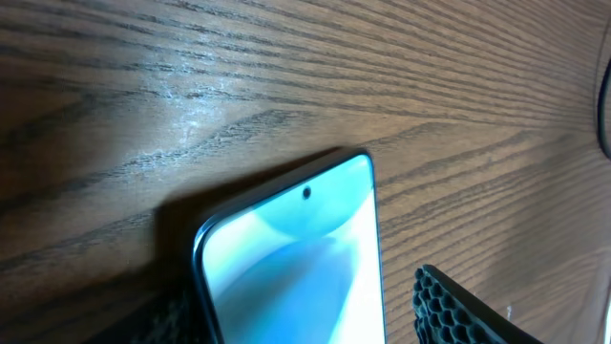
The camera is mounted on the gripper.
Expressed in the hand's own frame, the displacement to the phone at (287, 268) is 0.005 m to the left, 0.006 m up and 0.000 m forward.
